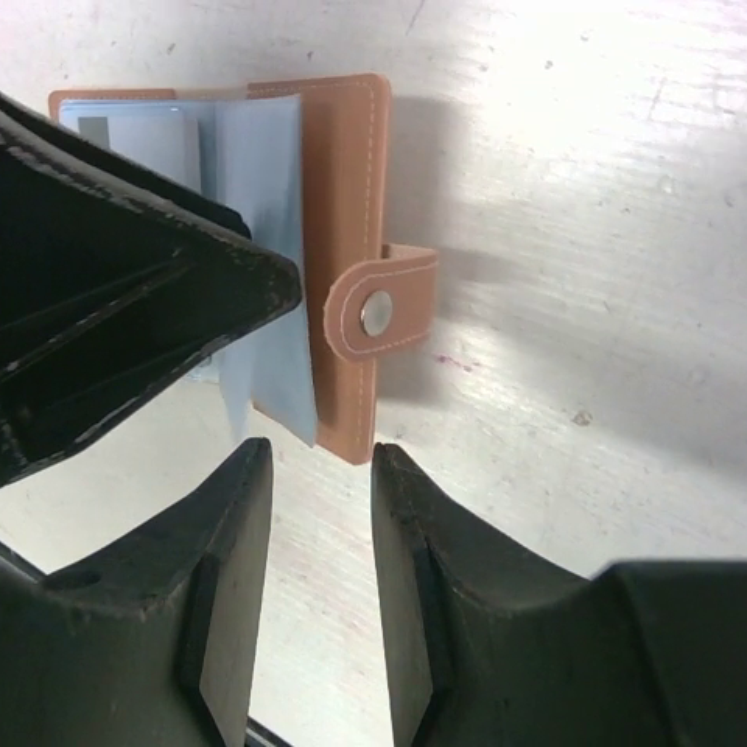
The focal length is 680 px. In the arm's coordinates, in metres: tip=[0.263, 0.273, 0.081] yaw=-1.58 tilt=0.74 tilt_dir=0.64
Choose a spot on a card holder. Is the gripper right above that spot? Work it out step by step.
Card holder: at (372, 279)
Spot straight below the gripper: (438, 368)
Error right in the image ≈ 0.010 m (measured parallel to the ground, though from here the point appears left of the landing spot)
Error up in the image ≈ 0.039 m
Image right, in the arm's axes = (cos(yaw), sin(yaw)) = (cos(-1.58), sin(-1.58)) = (-0.009, -1.000)
Image up, in the arm's axes = (-sin(yaw), cos(yaw)) = (1.000, -0.009)
Move = error right * image right + error up * image up = 0.010 * (-0.009, -1.000) + 0.039 * (1.000, -0.009) = (0.039, -0.010) m
Goal = tip + move = (0.263, 0.273) + (0.039, -0.010) = (0.302, 0.263) m
Length of the move = sqrt(0.039^2 + (-0.010)^2) = 0.040 m
Lined up (within 0.02 m)? 0.040 >= 0.02, so no
